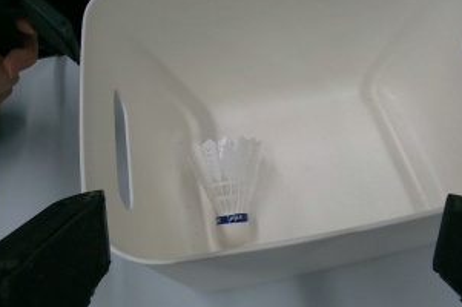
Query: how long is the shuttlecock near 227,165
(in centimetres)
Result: 7.3
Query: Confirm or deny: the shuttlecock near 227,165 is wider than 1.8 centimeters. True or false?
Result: true
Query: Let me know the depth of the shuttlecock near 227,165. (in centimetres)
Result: 25.9
